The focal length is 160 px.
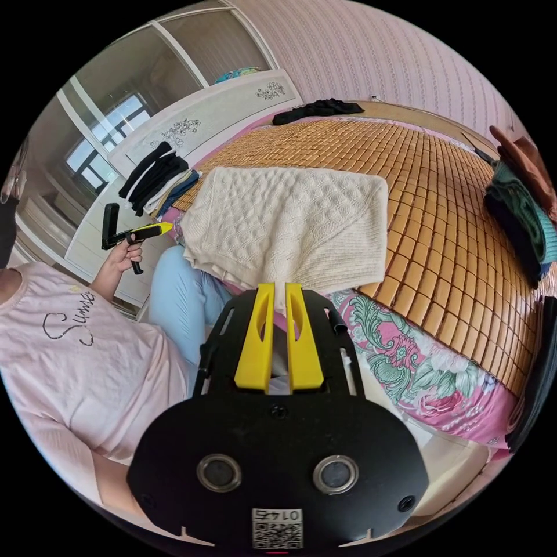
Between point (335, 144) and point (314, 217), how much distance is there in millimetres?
461

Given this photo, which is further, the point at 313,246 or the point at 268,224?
the point at 268,224

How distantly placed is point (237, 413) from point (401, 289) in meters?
0.24

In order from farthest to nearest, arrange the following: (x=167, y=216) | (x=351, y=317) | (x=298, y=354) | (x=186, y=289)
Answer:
(x=167, y=216), (x=186, y=289), (x=351, y=317), (x=298, y=354)

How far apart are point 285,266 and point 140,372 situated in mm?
334

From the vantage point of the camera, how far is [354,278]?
0.645 ft

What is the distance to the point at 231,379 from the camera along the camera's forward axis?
0.06 m

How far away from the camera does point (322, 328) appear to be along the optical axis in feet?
0.26

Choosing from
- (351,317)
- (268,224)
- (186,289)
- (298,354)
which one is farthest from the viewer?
(186,289)

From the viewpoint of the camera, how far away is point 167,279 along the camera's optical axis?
47.2 cm

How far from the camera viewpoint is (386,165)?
31.7 cm

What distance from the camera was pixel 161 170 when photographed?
544 millimetres

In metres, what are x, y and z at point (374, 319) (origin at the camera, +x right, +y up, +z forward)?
(0.131, -0.048, 0.193)

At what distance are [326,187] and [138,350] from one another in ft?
1.62

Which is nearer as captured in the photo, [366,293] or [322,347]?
[322,347]

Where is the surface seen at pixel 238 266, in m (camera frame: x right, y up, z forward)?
(-0.073, 0.033, 0.311)

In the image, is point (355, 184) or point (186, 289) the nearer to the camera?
point (355, 184)

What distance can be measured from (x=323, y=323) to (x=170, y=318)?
0.51m

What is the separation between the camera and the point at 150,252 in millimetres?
1246

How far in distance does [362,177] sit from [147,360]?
21.46 inches

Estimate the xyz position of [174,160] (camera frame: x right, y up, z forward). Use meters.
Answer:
(-0.486, 0.590, 0.561)

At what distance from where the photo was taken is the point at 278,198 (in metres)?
0.30

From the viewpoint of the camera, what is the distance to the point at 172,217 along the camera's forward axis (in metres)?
0.63
